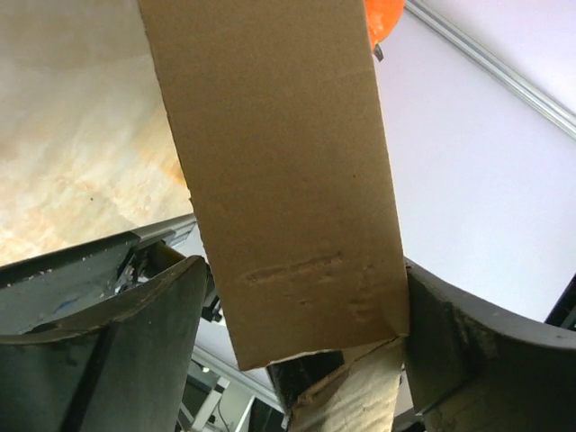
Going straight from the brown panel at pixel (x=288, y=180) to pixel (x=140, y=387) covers 66 millimetres.
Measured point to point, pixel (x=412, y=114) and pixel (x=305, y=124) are 880 millimetres apart.
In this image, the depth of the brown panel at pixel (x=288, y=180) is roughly 98 millimetres.
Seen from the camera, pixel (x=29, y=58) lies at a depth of 154 millimetres.
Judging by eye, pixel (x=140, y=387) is 89 millimetres from the camera.
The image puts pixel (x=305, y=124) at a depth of 96 millimetres.
